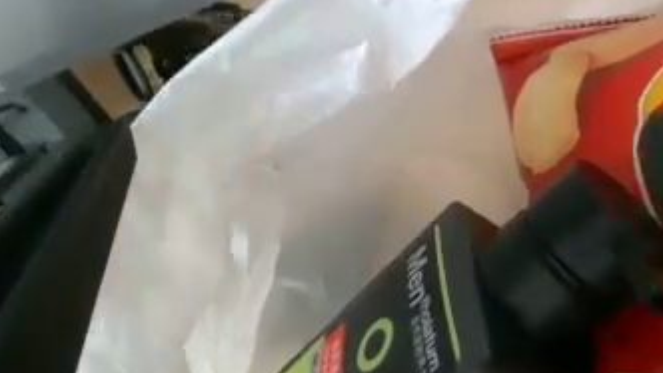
Do you think the spot at (x=20, y=38) or the spot at (x=602, y=372) is closer to the camera? Reply in plain English. The spot at (x=602, y=372) is closer to the camera.
Distance from camera to the spot at (x=590, y=246): does it exceed 3 inches? Yes
Measure the spot at (x=22, y=38) to the spot at (x=602, y=372), straight line. Report lengths in inches. Reply in plain English. Somewhere around 17.4 inches.
Is it more than 4 inches from the camera to the spot at (x=546, y=274)? Yes
Which of these two is further from the camera: the spot at (x=94, y=46), the spot at (x=614, y=232)? Reply in plain English. That would be the spot at (x=94, y=46).
In this photo, does the spot at (x=22, y=38) lie less than 40 inches from the point the shot was taken from? Yes
What's the as-the-crow-flies distance from the spot at (x=590, y=246) to the spot at (x=614, y=232) (inches)? Reply in plain English. About 0.2 inches apart.
